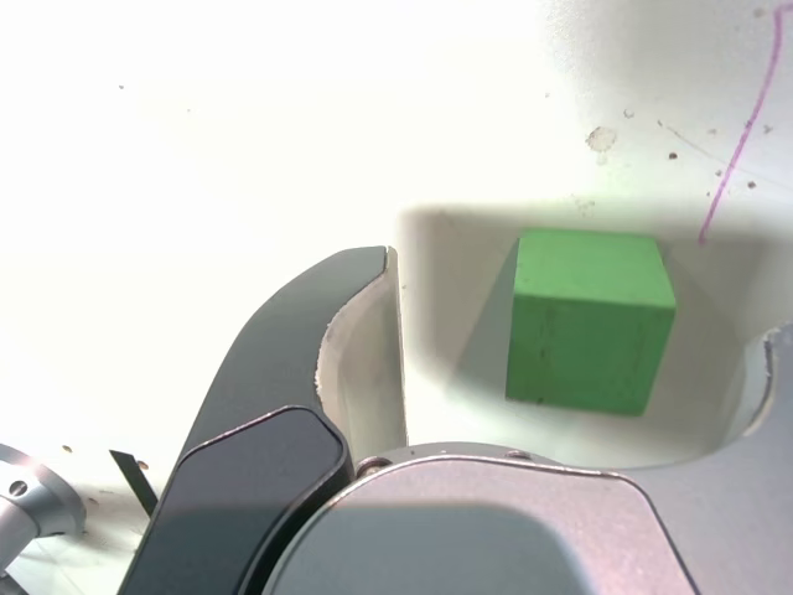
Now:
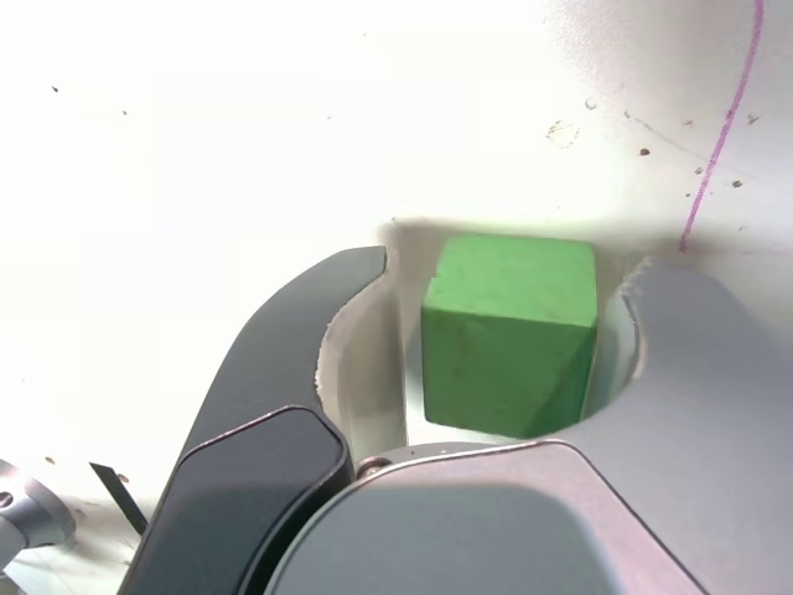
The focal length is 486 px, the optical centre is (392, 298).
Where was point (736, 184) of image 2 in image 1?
[751, 185]
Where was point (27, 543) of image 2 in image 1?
[39, 532]
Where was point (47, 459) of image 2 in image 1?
[64, 447]
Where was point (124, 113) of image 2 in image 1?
[188, 111]
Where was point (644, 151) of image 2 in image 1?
[673, 155]
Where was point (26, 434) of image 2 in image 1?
[45, 422]
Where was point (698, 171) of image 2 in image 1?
[718, 173]
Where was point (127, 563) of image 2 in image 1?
[132, 554]
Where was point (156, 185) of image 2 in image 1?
[210, 178]
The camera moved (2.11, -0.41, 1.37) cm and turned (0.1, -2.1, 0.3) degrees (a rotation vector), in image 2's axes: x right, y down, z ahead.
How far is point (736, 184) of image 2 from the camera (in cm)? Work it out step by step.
In image 1: (751, 185)
Lens distortion: small
With the camera's turn undone = (751, 185) rotated by (-0.1, 2.1, -0.3) degrees = (779, 181)
Disparity in x = 779 - 736 = 43 px
Pixels from centre = 779 - 392 = 387 px
Depth = (focal length · move right - pixels from centre · move ahead) / disparity = (486 · 2.11 - 387 · 1.37) / 43 = (1025.46 - 530.19) / 43 = 495.27 / 43 = 11.5 cm
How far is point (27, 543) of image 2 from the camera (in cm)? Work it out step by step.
In image 1: (39, 532)
Lens distortion: small
With the camera's turn undone = (39, 532) rotated by (-0.1, 2.1, -0.3) degrees = (66, 529)
Disparity in x = 66 - 27 = 39 px
Pixels from centre = 66 - 392 = -326 px
Depth = (focal length · move right - pixels from centre · move ahead) / disparity = (486 · 2.11 - (-326) · 1.37) / 39 = (1025.46 - (-446.62)) / 39 = 1472.08 / 39 = 37.7 cm
